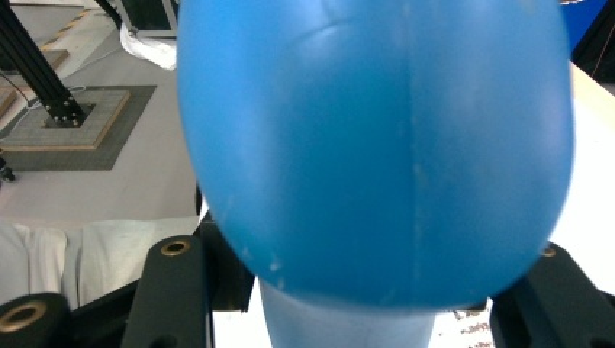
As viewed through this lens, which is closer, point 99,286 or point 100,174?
point 99,286

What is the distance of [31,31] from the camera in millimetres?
2166

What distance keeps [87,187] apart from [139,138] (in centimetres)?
29.8

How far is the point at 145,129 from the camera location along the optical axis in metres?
1.435

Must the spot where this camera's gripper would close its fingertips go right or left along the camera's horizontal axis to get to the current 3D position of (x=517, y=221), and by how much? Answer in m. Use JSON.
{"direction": "right", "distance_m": 0.026}

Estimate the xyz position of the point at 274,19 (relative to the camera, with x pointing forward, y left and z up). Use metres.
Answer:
(0.046, 0.005, 0.022)

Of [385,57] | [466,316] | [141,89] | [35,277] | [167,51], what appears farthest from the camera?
[167,51]

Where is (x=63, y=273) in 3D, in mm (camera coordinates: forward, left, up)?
(399, 311, -127)

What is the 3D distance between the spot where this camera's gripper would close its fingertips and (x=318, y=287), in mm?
62

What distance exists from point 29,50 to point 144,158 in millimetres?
567

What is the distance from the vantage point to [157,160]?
130.9 centimetres

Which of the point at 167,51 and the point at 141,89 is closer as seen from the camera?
the point at 141,89

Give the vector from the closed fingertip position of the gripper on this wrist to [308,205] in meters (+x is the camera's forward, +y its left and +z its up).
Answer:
(-0.063, 0.009, 0.002)

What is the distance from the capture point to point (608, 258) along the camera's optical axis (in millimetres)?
285

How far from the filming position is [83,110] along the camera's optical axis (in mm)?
1485

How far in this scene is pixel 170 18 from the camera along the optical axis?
173.5 cm

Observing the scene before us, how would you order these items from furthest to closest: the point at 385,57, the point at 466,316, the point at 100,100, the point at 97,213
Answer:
1. the point at 100,100
2. the point at 97,213
3. the point at 466,316
4. the point at 385,57

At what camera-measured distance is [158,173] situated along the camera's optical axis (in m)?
1.261

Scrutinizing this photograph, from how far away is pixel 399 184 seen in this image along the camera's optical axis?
47 mm

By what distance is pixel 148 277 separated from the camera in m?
0.065

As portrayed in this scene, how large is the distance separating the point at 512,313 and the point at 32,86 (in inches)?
67.52

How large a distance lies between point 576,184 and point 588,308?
0.380 m

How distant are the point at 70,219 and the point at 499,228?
54.98 inches

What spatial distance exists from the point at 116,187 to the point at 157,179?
0.501 feet

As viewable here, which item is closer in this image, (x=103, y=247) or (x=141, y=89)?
(x=103, y=247)

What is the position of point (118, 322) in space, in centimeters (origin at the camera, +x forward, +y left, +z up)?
(6.9, 4.1, -3.3)

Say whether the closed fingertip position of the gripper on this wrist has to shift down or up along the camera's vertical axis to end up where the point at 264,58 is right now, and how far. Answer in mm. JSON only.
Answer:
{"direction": "up", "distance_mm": 23}
